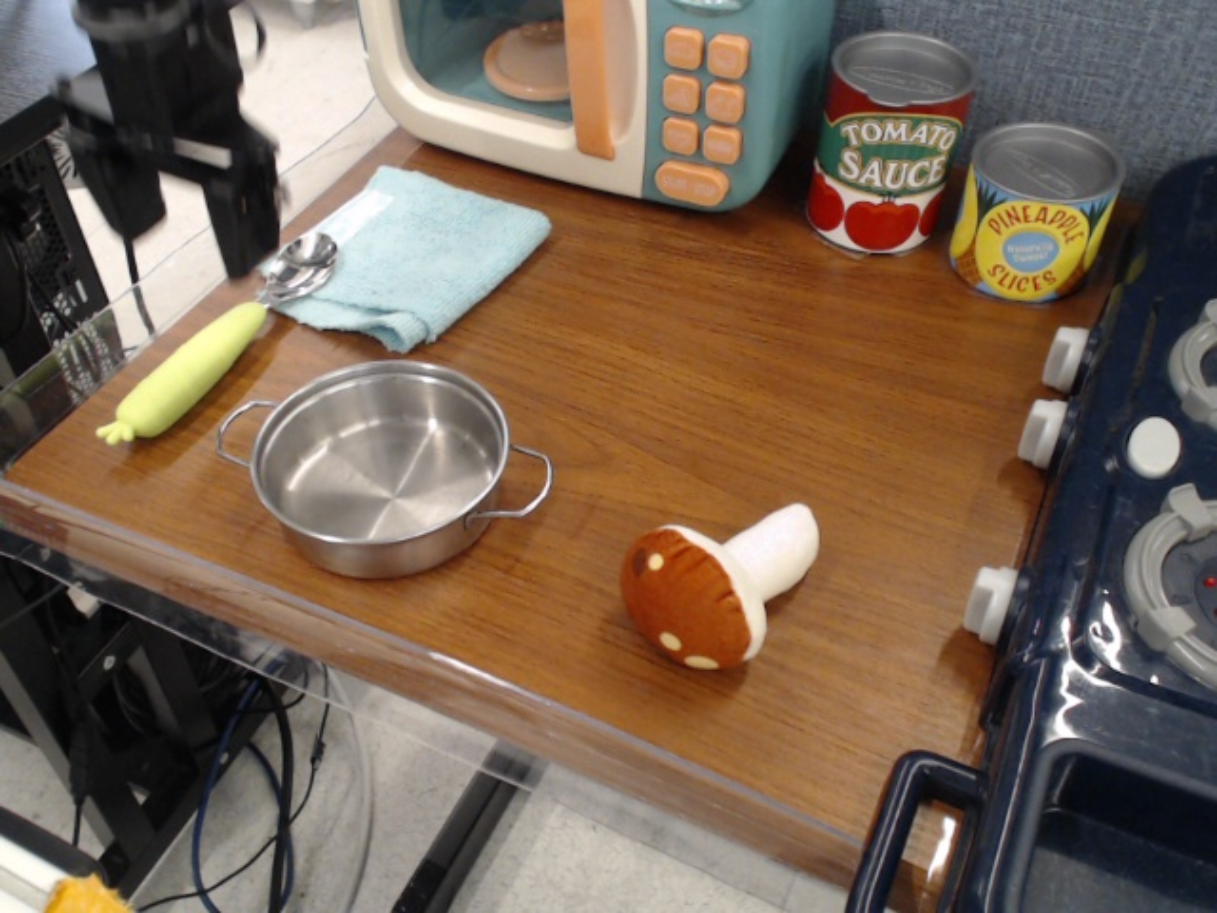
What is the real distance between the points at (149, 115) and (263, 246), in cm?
7.0
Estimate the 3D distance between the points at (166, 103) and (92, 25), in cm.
3.6
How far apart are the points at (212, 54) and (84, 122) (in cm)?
6.4
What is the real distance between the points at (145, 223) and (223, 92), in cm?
7.9
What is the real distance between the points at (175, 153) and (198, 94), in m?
0.030
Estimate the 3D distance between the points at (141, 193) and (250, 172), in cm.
7.6
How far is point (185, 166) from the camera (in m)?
0.452
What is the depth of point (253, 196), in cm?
44.6
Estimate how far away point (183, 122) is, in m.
0.436
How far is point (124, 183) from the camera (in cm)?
47.7
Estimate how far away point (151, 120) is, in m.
0.431
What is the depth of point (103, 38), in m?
0.400
